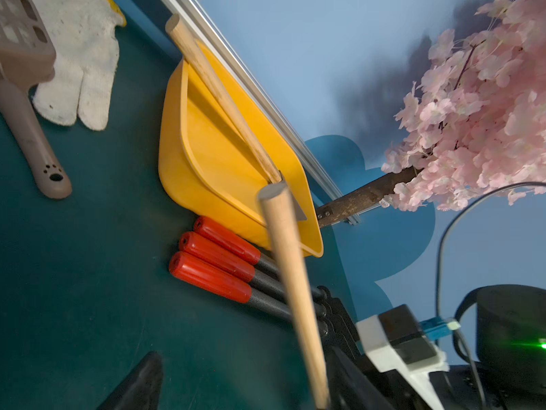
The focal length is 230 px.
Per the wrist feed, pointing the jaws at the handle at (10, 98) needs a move up.
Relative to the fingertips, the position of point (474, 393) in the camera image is lower.
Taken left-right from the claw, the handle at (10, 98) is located 171 mm left.
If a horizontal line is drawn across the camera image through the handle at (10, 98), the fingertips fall below it.
